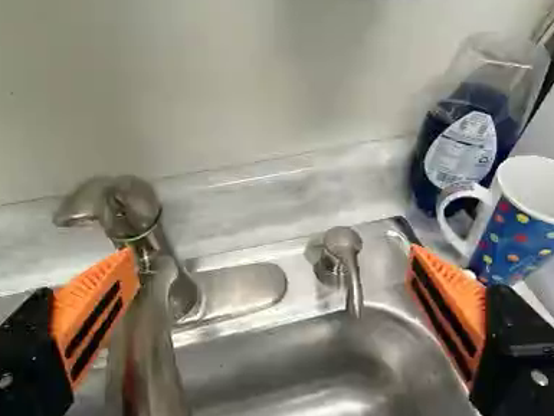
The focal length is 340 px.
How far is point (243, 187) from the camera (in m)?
0.408
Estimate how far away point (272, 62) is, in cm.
32.8
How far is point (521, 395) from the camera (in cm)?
9.7
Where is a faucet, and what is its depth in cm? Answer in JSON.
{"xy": [333, 255], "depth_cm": 37.0}
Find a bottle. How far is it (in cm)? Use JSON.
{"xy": [489, 85], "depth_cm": 31.1}
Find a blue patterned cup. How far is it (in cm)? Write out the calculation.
Pixel: (540, 203)
Edge pixels: (496, 174), (550, 256)
Apparent size = √((550 - 496)² + (256 - 174)²) = 98 px
Physical size ≈ 9.0 cm
Distance = focal length · physical size / apparent size = 340 · 9.0 / 98 = 31.2 cm
